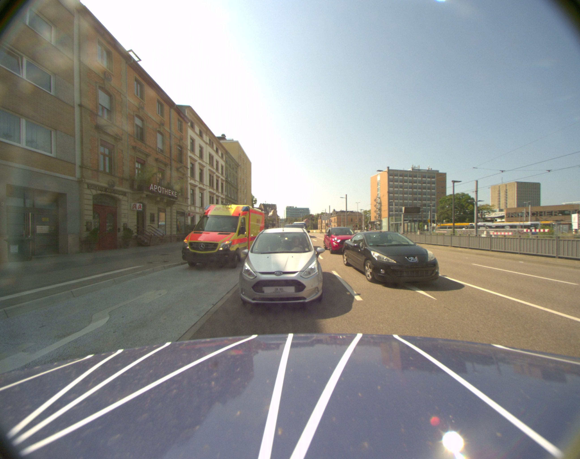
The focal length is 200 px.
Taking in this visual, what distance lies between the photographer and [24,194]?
34.6 ft

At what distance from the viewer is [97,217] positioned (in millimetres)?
13930

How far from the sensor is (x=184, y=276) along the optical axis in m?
7.05

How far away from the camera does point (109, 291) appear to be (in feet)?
17.0

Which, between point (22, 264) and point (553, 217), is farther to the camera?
point (553, 217)

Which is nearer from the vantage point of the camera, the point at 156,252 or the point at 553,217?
the point at 156,252

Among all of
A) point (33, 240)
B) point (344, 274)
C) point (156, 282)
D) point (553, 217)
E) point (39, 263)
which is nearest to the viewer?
point (156, 282)

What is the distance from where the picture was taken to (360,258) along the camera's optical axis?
6136 mm

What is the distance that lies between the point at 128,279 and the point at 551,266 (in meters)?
15.4

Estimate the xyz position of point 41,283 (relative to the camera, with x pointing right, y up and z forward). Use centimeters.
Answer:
(-704, -146, 575)

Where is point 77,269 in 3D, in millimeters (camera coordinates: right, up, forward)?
(-8301, -1462, 7933)

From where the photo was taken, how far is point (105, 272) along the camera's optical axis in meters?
7.25

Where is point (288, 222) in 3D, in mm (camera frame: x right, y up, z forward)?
(-1024, 3426, 73669)

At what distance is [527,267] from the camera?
8497mm

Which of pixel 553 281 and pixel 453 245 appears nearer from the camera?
pixel 553 281

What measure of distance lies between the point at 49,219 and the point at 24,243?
3.45 meters

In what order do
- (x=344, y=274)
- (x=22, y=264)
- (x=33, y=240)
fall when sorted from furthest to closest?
(x=33, y=240) → (x=22, y=264) → (x=344, y=274)

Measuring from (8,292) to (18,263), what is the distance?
644 cm

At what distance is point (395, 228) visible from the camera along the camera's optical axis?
43.9 meters

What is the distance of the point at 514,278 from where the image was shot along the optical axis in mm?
6594

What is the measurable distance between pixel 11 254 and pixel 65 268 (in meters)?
3.16

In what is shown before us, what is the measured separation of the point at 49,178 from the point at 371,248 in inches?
663

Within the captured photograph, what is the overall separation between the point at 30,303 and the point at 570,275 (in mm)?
15127
